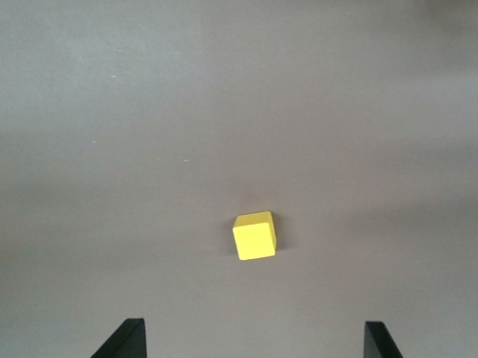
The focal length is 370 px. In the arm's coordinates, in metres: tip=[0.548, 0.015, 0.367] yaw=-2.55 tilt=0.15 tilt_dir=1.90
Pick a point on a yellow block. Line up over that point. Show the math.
Yellow block: at (254, 227)
Spot straight below the gripper: (282, 169)
Offset right in the picture ~ -0.036 m
Offset up in the picture ~ -0.066 m
Picture right, in the arm's axes = (cos(yaw), sin(yaw)) = (cos(-2.55), sin(-2.55)) = (-0.830, -0.558)
Picture up, in the arm's axes = (-sin(yaw), cos(yaw)) = (0.558, -0.830)
Move = offset right * picture right + offset up * picture up = -0.036 * (-0.830, -0.558) + (-0.066) * (0.558, -0.830) = (-0.007, 0.075) m
Target = tip + move = (0.548, 0.015) + (-0.007, 0.075) = (0.541, 0.090) m
Distance to move = sqrt((-0.007)**2 + 0.075**2) = 0.075 m
Lined up before the move (within 0.02 m)? 0.075 >= 0.02, so no
